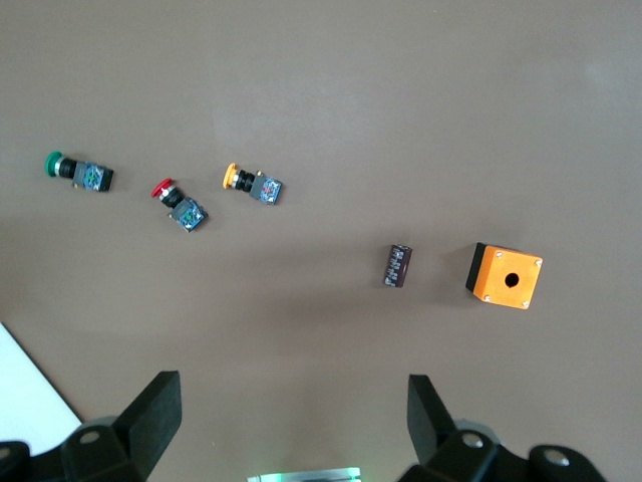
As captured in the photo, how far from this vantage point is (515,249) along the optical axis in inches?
23.69

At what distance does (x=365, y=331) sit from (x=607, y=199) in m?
0.426

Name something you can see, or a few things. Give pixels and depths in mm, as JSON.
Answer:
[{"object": "table", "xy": [291, 423], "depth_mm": 648}]

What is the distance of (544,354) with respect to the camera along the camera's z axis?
636 mm

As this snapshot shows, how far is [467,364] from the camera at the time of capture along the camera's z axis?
63.5 cm

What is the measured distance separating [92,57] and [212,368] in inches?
19.34

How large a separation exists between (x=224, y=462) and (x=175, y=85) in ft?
2.000

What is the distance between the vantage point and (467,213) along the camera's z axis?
59.0cm

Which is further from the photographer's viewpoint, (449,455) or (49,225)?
(49,225)

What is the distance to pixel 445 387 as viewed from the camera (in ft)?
2.107

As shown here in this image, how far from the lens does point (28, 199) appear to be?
0.572 meters

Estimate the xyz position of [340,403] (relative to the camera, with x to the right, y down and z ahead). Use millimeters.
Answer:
(28, 267, 643)

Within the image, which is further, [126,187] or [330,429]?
[330,429]

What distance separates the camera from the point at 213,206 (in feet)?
1.900

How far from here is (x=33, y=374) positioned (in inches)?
23.79

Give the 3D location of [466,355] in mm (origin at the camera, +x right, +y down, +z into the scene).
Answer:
(235, 185, 633)

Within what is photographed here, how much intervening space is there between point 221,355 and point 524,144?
570 millimetres

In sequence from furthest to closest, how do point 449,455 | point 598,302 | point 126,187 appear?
point 598,302
point 126,187
point 449,455
